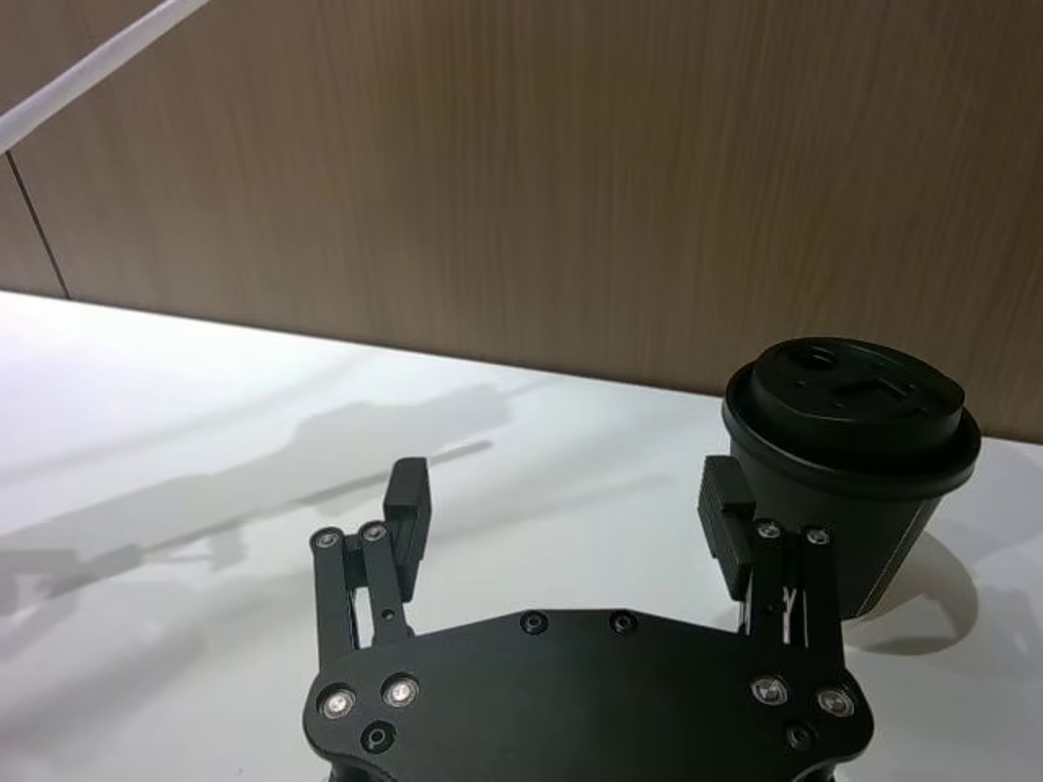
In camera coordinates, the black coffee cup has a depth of 212mm.
